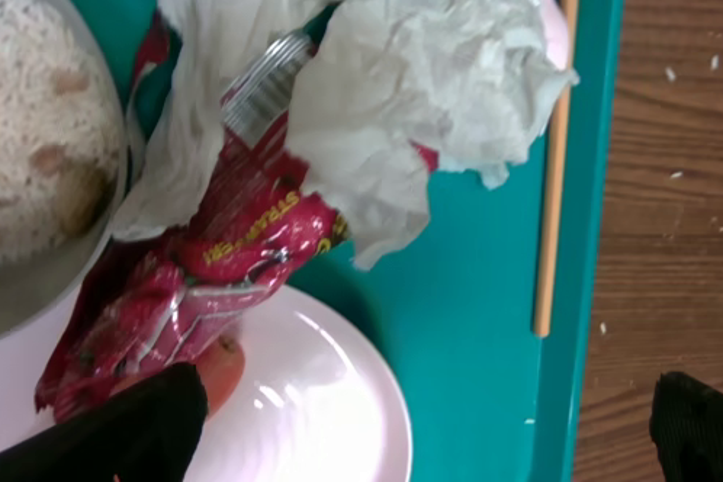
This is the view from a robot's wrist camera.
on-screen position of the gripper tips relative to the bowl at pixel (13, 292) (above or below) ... below
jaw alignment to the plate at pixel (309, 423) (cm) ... left by 5.1, then down by 9.7
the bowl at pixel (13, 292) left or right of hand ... left
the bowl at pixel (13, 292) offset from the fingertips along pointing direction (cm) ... 4.6
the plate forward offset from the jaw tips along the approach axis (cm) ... 7.5
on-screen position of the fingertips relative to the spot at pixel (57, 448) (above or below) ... above
